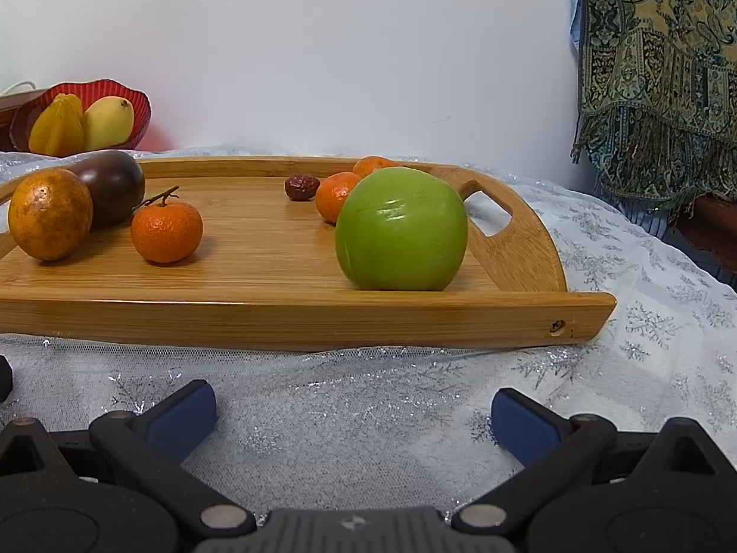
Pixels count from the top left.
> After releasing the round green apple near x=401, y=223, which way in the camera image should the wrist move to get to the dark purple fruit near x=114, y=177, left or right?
Left
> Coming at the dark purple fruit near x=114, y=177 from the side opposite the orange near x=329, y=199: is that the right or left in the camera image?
Left
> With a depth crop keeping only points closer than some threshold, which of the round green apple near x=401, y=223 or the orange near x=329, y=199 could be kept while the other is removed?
The round green apple
